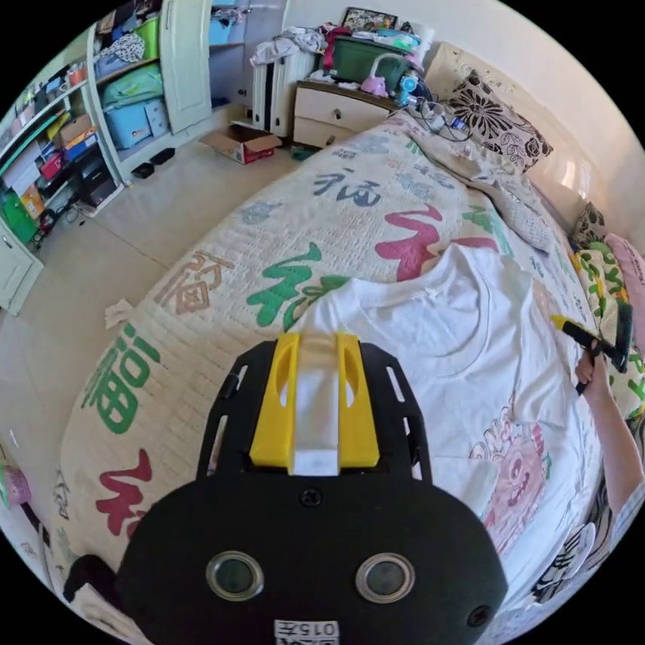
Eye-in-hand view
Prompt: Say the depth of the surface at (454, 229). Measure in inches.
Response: That's 11.2 inches.

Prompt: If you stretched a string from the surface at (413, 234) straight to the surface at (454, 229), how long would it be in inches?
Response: Just about 4.1 inches.

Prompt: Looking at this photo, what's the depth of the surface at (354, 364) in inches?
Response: Depth: 3.8 inches.

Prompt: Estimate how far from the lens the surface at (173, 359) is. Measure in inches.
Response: I'd estimate 5.7 inches.

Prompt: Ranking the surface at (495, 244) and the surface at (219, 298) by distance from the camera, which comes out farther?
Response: The surface at (495, 244) is the more distant one.

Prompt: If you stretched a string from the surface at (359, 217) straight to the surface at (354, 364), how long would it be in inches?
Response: 8.3 inches

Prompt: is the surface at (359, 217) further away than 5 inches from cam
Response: Yes.

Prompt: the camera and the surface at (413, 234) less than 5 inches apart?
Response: No.

